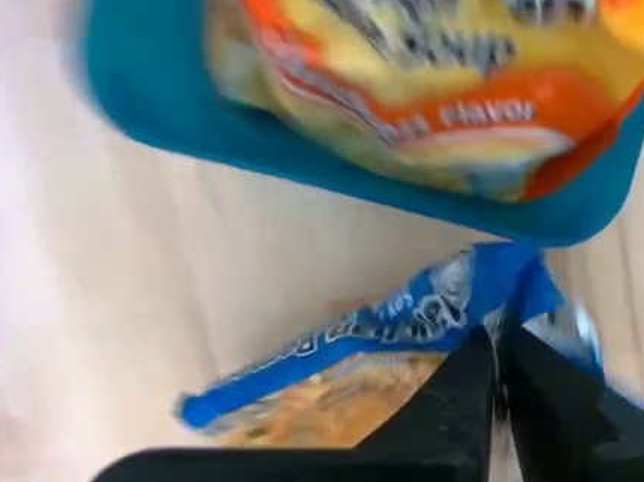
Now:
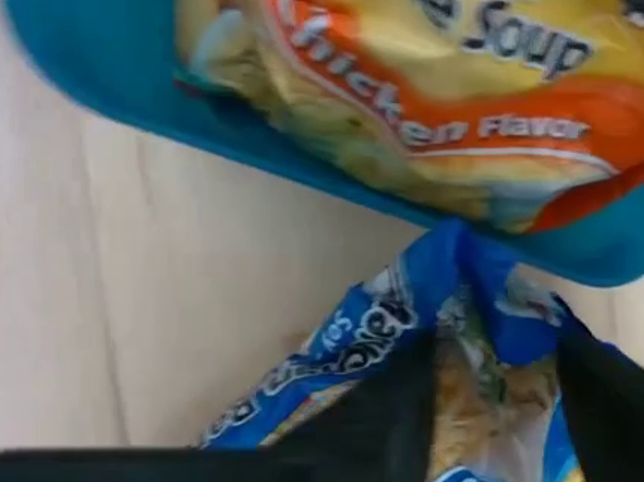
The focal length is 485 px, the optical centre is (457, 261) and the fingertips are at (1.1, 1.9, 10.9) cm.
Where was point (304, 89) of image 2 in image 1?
[304, 105]
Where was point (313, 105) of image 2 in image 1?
[315, 117]
